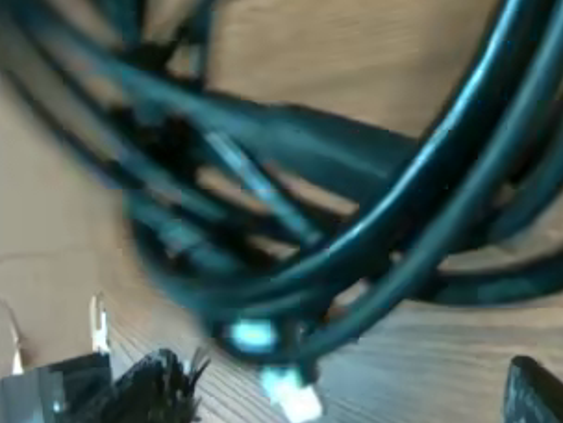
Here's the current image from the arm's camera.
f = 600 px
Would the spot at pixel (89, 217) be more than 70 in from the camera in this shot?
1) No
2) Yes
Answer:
1
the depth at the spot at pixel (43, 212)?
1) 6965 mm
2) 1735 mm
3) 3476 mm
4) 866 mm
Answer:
4
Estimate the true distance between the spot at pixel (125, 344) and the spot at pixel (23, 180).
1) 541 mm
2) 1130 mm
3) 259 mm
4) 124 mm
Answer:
3
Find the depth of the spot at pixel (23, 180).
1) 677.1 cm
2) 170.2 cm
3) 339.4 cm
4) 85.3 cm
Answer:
4
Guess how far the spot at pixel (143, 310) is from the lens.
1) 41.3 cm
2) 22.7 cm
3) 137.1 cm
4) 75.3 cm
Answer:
4
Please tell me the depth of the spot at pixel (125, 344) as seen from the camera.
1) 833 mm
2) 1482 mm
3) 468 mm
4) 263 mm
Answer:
1
